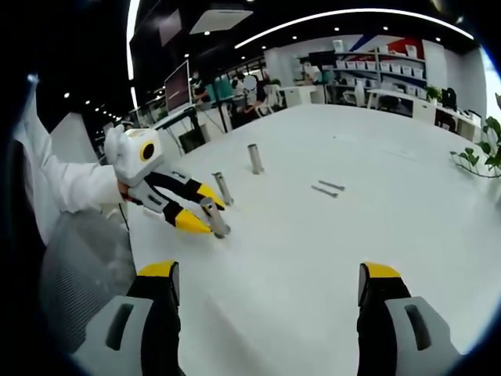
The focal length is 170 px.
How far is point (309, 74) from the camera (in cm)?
330.7
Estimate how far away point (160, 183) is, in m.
0.225
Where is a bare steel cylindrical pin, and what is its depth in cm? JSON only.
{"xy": [220, 227], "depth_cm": 22.9}
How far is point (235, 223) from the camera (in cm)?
25.8
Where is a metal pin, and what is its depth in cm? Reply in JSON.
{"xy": [258, 168], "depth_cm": 35.8}
